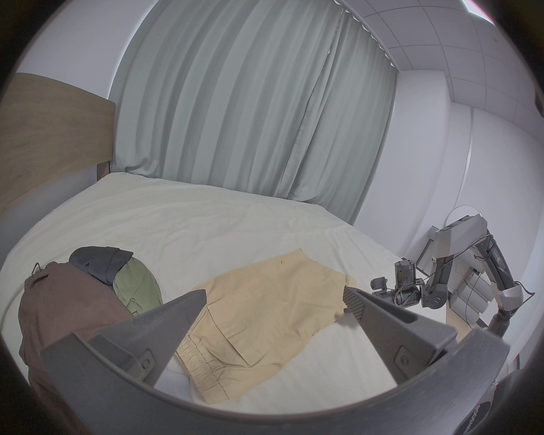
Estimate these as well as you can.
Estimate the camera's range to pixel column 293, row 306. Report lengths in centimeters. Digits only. 29.3
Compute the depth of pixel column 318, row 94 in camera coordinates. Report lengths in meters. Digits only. 1.017
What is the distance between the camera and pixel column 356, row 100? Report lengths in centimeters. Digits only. 119.4
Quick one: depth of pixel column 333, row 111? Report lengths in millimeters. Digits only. 1165
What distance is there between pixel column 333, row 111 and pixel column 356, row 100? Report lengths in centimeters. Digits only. 41.6
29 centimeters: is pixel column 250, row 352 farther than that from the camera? No
